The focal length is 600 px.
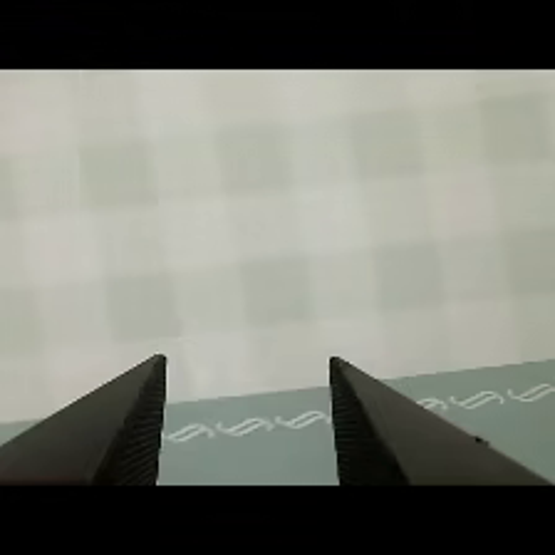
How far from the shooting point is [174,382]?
0.345 meters

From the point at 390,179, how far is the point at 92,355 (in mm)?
201

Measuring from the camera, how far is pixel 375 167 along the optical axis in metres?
0.348

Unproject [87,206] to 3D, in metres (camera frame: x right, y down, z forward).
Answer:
(-0.098, -0.046, 0.340)

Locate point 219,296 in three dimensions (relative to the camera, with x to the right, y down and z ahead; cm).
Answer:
(-2.3, 0.5, 34.5)

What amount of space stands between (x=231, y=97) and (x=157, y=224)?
84 millimetres

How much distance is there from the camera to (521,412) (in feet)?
1.165

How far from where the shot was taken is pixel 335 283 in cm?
34.8

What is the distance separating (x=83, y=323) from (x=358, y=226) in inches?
6.64

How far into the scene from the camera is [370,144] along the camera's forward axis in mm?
347

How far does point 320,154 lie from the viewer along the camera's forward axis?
0.346 metres

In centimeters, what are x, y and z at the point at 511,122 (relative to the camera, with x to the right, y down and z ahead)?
(14.9, -9.7, 35.1)

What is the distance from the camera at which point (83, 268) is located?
34.2 cm

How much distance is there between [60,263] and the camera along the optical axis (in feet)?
1.118

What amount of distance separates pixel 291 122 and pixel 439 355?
162 mm

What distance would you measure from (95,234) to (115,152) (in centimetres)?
4.8

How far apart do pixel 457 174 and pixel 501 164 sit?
0.027 meters

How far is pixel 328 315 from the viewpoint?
0.349 metres
